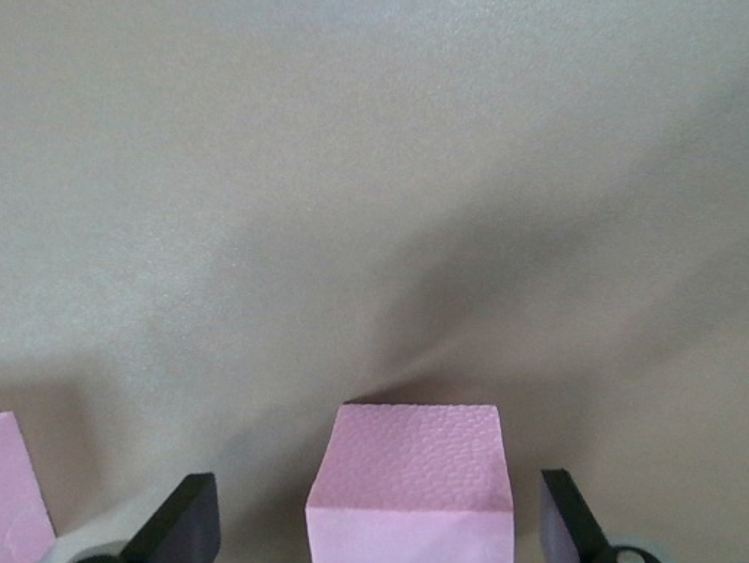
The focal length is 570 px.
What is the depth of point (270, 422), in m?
0.212
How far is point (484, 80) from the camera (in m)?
0.175
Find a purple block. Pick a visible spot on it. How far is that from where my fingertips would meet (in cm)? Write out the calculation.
Where the fingertips would meet: at (380, 480), depth ≈ 16.4 cm
Purple block: at (408, 505), depth ≈ 15.1 cm
Ahead = object depth - fingertip depth = 15.1 - 16.4 = -1.3 cm
Right of the fingertips ≈ 0.8 cm
Down from the fingertips ≈ 0.2 cm
Total distance = √(ahead² + right² + down²) = √((-1.3)² + 0.8² + 0.2²) = 1.5 cm
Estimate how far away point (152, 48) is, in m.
0.179
